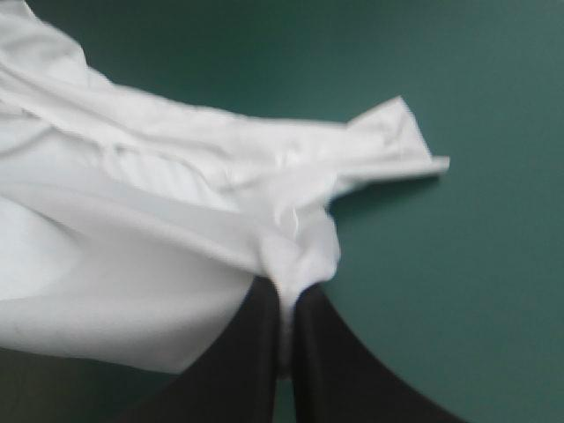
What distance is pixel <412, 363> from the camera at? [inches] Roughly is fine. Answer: 15
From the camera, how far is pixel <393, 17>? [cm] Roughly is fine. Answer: 57
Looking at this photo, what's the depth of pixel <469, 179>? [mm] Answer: 466
